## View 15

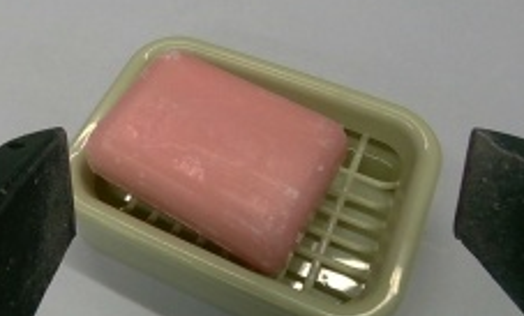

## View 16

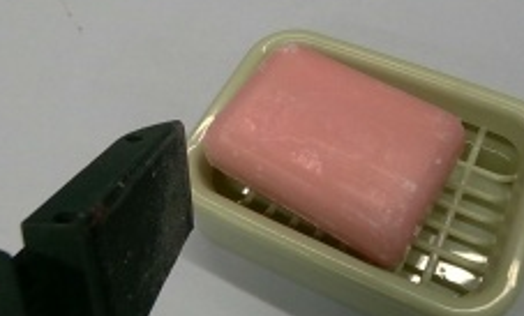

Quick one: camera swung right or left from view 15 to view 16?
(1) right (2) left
(2)
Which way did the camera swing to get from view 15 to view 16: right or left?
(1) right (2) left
(2)
